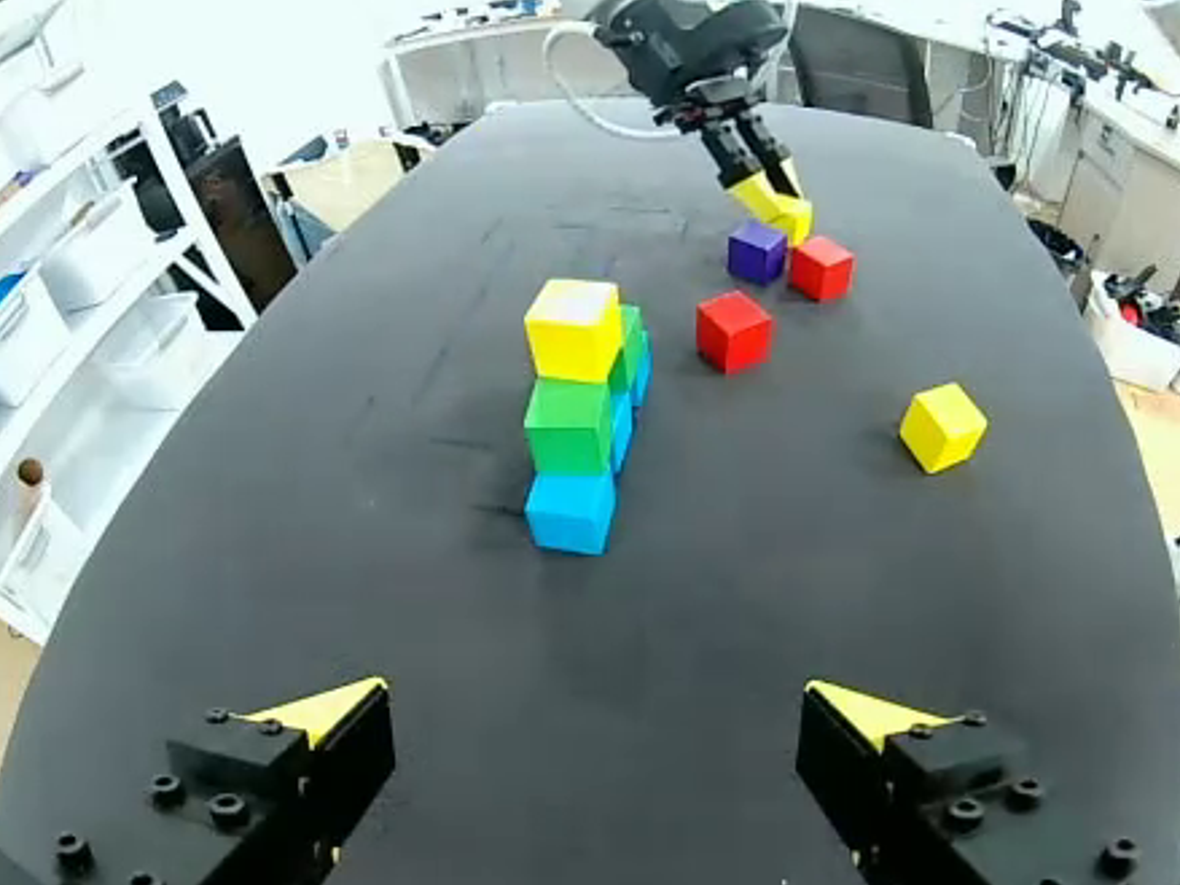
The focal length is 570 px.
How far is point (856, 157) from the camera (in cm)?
49.0
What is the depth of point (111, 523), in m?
0.304
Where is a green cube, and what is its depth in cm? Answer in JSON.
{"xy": [571, 415], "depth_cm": 21.9}
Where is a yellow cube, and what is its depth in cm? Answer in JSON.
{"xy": [939, 429], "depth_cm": 23.5}
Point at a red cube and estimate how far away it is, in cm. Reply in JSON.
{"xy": [732, 321], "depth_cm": 29.1}
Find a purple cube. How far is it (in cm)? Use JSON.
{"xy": [756, 243], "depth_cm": 33.6}
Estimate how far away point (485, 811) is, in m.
0.189
